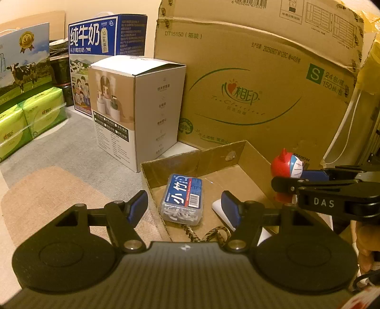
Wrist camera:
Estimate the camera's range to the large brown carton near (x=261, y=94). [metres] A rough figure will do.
Around 0.28 m.
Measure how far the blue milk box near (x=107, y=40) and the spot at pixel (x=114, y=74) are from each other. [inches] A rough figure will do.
Straight line: 6 in.
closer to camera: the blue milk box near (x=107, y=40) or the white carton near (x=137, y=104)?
That would be the white carton.
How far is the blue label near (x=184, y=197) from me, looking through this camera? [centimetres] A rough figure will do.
About 23 cm from the camera.
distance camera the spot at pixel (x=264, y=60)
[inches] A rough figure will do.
10 in, roughly.
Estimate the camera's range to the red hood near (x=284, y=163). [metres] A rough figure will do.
Somewhere near 0.19 m.
